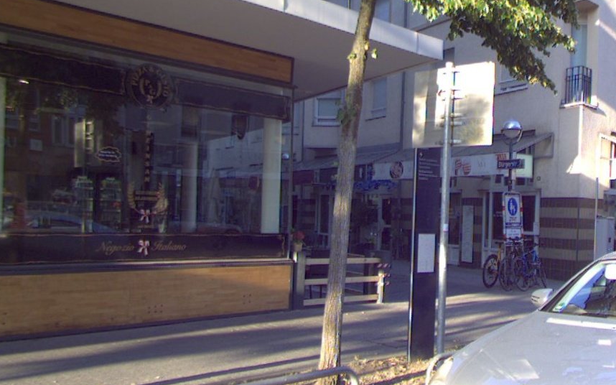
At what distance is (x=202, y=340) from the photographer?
828 centimetres

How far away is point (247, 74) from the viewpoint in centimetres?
1012

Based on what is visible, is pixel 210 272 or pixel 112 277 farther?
pixel 210 272

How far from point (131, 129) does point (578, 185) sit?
1106 centimetres

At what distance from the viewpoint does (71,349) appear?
7.63 m

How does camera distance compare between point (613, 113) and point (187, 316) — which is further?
point (613, 113)

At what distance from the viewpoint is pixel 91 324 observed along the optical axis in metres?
8.73

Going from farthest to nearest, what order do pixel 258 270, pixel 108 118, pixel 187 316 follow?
1. pixel 108 118
2. pixel 258 270
3. pixel 187 316

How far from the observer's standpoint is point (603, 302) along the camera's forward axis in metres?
5.20

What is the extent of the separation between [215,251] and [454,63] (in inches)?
175

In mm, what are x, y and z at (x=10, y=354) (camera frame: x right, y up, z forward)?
(-2857, -1529, 7391)

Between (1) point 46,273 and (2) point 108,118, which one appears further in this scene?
(2) point 108,118

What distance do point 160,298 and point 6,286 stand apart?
5.87 ft

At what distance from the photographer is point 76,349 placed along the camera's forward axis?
25.2ft

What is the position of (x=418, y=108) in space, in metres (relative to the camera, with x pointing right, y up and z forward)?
(1.12, 0.82, 7.19)

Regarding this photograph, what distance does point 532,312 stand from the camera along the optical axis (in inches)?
181

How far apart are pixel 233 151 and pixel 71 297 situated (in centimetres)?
1195

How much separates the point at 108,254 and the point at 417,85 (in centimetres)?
421

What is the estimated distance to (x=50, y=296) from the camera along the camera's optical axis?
27.7 ft

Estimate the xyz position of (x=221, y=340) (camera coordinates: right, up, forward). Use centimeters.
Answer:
(-96, -163, 830)

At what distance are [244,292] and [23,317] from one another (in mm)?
2886

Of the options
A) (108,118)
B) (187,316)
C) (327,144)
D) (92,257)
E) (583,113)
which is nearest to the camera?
(92,257)

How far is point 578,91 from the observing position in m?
17.1
